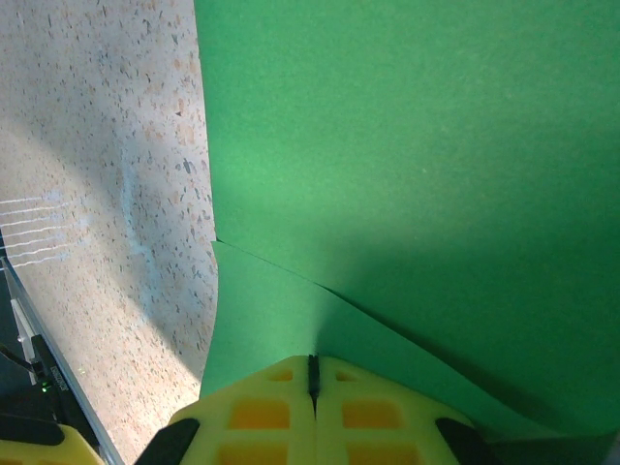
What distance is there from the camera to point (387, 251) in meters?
0.071

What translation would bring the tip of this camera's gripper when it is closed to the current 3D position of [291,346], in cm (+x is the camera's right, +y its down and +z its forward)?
(-0.7, -0.6, 0.7)

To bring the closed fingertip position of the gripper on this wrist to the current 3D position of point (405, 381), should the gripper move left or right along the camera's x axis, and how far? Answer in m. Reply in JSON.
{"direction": "right", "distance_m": 0.017}

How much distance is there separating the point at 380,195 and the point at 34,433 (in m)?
0.123

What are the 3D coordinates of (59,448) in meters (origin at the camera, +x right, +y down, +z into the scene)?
(-0.075, 0.063, 0.112)

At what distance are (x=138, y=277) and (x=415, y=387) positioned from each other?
5.63 inches

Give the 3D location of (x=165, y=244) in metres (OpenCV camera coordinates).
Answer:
(-0.056, 0.003, 0.145)

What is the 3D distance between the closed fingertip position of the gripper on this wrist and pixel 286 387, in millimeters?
20

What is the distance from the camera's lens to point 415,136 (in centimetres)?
6.2

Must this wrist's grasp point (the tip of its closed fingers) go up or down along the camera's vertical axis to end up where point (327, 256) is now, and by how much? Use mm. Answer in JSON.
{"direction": "up", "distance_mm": 30}

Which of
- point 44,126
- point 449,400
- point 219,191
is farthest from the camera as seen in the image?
point 44,126

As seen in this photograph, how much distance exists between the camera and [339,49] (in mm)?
68

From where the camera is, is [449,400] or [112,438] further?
[112,438]

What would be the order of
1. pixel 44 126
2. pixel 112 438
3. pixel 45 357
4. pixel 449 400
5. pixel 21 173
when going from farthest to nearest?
pixel 45 357
pixel 21 173
pixel 112 438
pixel 44 126
pixel 449 400

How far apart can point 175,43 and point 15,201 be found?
0.382 meters

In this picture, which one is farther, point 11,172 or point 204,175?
point 11,172

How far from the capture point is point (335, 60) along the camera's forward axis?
0.069 m

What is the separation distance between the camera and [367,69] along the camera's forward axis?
0.214ft

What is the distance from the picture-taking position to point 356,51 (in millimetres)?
66

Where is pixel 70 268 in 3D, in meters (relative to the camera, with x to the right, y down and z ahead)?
(-0.174, 0.023, 0.272)

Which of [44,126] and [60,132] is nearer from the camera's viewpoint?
[60,132]

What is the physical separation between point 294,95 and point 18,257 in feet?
1.723

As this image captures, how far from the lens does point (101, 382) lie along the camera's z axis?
0.282 metres

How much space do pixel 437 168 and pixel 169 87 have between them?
0.093 metres

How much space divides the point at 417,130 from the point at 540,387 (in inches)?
1.74

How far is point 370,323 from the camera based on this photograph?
0.256ft

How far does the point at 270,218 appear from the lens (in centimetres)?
9.4
